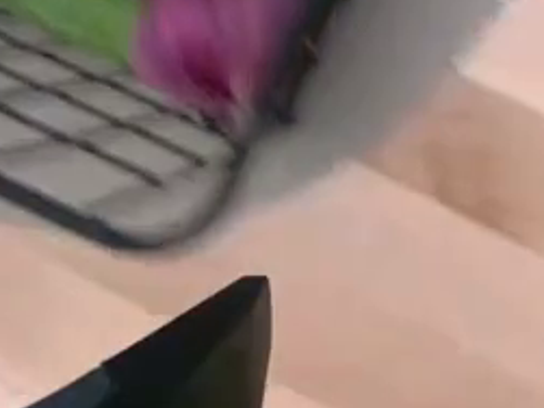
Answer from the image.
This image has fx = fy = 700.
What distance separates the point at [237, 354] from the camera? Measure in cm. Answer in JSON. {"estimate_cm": 8.8}
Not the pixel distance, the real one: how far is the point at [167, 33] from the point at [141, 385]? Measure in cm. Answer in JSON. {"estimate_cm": 14.7}
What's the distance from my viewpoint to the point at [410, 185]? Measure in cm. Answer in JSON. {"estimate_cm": 26.4}
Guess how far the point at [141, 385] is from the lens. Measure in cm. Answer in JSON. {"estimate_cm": 7.2}
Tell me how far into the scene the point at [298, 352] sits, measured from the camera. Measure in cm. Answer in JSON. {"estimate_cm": 28.1}
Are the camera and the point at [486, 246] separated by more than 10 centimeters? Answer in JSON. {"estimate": true}
